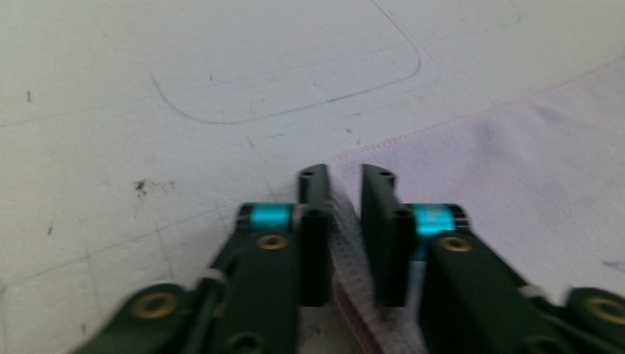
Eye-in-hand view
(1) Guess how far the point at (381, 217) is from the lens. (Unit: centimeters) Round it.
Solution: about 8 cm
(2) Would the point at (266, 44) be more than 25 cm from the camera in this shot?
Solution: no
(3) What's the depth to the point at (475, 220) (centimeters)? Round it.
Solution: about 12 cm
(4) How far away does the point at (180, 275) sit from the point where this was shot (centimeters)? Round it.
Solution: about 10 cm
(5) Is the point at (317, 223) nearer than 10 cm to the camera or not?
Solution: yes
